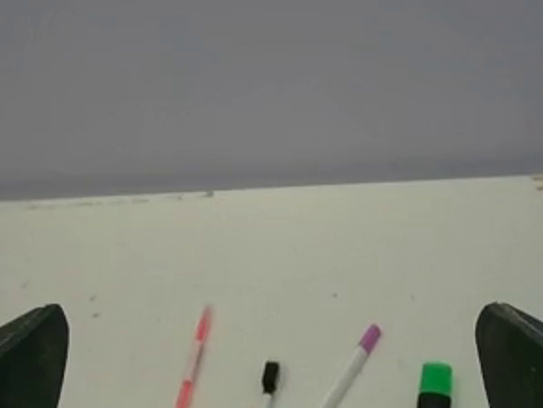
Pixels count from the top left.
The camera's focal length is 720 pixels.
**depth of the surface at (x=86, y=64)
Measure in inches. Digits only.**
32.5

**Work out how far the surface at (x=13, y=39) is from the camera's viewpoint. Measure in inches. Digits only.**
32.1

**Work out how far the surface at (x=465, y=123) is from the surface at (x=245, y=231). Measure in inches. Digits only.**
11.1

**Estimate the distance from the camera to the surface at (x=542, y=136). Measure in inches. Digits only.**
32.6

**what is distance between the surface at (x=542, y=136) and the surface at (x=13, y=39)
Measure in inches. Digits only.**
24.2

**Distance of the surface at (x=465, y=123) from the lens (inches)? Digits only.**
32.5

